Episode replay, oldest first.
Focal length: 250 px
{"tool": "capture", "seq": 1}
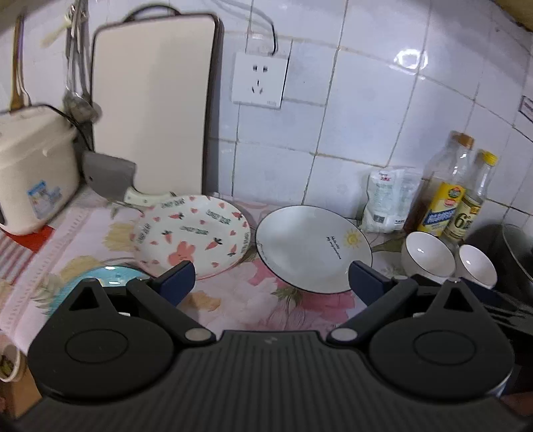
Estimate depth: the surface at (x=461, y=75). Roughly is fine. 32 cm
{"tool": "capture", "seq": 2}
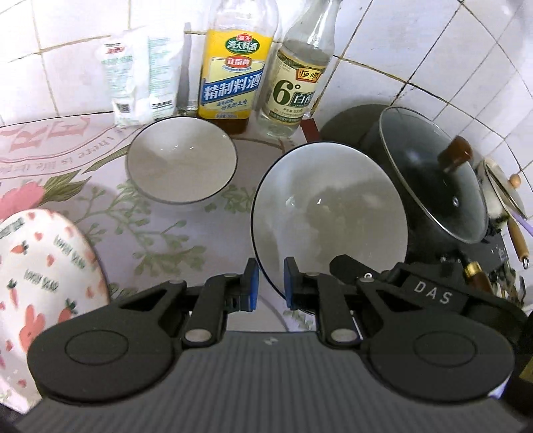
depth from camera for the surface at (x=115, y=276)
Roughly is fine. 22 cm
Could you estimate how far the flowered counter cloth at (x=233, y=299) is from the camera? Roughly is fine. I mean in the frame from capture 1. 34 cm
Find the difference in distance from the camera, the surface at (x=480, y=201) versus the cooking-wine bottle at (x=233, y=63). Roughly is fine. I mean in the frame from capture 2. 5 cm
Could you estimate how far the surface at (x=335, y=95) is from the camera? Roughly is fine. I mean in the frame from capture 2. 40 cm
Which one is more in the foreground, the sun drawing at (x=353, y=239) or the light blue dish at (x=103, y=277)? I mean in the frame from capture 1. the light blue dish
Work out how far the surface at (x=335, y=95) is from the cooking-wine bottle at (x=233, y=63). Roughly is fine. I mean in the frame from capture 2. 21 cm
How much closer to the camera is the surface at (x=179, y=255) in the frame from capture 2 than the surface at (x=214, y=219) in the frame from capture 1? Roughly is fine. 21 cm
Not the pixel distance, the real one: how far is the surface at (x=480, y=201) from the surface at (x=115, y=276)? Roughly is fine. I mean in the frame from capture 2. 53 cm
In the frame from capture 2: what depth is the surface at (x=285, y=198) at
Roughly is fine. 19 cm
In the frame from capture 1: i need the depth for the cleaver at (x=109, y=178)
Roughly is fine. 46 cm
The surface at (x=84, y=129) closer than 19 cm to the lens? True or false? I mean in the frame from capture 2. false
